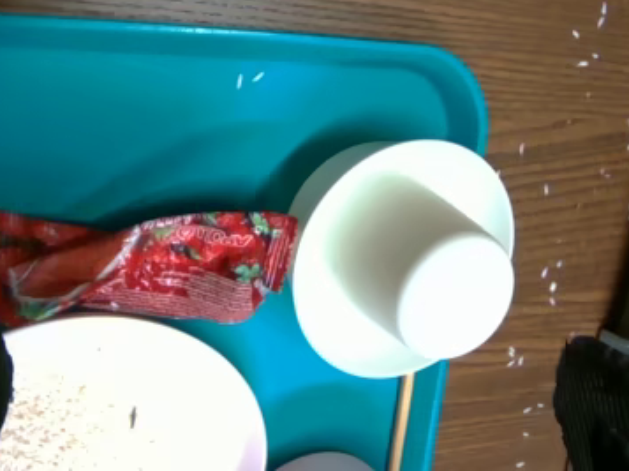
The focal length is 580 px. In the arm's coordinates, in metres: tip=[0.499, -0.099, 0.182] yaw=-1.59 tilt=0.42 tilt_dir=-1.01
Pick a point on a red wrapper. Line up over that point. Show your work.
Red wrapper: pixel (191, 267)
Spot straight below the gripper: (144, 141)
Error right in the picture: about 0.015 m
Error up in the picture: about -0.056 m
Picture right, in the arm's axes = (cos(yaw), sin(yaw)) = (cos(-1.59), sin(-1.59)) = (-0.019, -1.000)
Picture up, in the arm's axes = (-sin(yaw), cos(yaw)) = (1.000, -0.019)
Move = error right * picture right + error up * picture up = 0.015 * (-0.019, -1.000) + (-0.056) * (1.000, -0.019) = (-0.056, -0.014) m
Goal = tip + move = (0.499, -0.099) + (-0.056, -0.014) = (0.443, -0.113) m
Length of the move = sqrt((-0.056)^2 + (-0.014)^2) = 0.058 m
Already lined up (within 0.02 m)? 0.058 >= 0.02, so no
